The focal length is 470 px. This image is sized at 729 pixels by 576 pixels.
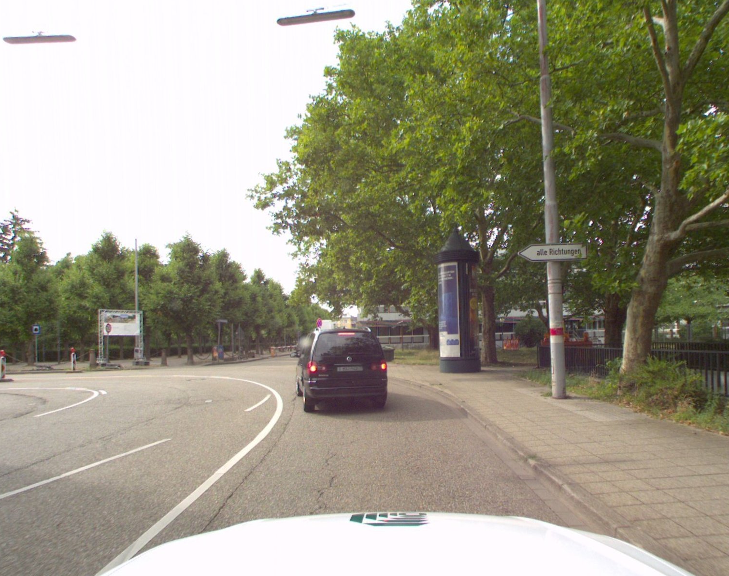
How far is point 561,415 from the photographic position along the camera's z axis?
293 inches

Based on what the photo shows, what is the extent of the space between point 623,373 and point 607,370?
300mm

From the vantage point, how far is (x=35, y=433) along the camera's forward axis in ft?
27.5

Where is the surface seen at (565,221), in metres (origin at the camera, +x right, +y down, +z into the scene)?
(5.70, -1.84, 13.26)

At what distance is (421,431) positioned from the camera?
7321 mm

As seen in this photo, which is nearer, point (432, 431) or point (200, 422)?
point (432, 431)

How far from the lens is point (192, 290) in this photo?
34507mm

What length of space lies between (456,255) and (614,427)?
11044mm

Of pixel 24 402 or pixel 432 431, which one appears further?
pixel 24 402

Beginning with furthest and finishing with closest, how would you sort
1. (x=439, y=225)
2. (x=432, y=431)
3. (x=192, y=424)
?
(x=439, y=225), (x=192, y=424), (x=432, y=431)

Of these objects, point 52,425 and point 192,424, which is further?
point 52,425

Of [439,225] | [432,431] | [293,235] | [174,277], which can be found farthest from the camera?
[174,277]

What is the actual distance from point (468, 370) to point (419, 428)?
9.34 m

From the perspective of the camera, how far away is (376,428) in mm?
7679

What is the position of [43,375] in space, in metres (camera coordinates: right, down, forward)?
(-19.20, 5.27, 28.49)

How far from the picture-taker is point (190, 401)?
12.2 meters

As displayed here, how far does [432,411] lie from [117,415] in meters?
6.78

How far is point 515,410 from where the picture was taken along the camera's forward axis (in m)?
8.12

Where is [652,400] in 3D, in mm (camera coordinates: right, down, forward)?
(5016, 1921, 7793)

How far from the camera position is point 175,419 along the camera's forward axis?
930 centimetres

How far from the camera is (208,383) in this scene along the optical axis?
17648 mm

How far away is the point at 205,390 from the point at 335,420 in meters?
7.75

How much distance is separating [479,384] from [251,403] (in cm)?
603
